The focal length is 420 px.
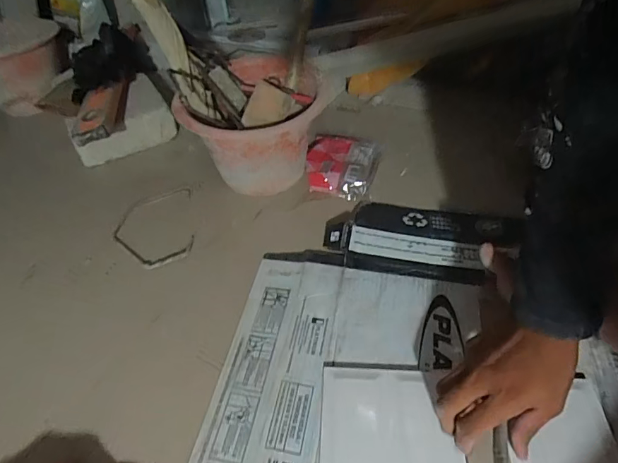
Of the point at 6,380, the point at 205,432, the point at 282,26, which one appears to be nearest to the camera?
the point at 205,432

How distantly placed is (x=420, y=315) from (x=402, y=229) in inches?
5.71

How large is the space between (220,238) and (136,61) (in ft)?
1.654

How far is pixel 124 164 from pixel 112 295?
1.046 feet

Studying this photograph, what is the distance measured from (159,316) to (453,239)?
0.444 meters

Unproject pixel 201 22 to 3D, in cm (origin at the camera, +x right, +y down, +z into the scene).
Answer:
(-26.7, -51.8, 104.8)

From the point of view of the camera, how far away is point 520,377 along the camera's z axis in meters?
0.392

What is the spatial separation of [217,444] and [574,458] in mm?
366

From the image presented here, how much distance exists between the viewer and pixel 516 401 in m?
0.385

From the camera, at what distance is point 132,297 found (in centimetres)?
59.4

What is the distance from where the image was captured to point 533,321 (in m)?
0.412

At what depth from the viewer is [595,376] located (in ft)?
1.618

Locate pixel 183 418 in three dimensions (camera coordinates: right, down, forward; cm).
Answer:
(-18.3, 27.4, 61.7)

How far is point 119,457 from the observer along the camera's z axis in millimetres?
591

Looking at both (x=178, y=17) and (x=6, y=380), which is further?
(x=178, y=17)

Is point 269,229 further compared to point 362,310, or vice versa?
point 269,229

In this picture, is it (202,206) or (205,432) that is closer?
(205,432)

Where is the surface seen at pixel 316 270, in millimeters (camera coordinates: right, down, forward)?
(10, 57, 618)

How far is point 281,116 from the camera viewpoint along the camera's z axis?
66.2 centimetres

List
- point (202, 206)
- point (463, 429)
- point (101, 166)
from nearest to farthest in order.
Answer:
point (463, 429) → point (202, 206) → point (101, 166)

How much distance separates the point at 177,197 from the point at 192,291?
191 mm

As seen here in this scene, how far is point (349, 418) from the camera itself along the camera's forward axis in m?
0.471

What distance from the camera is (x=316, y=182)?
0.721 metres
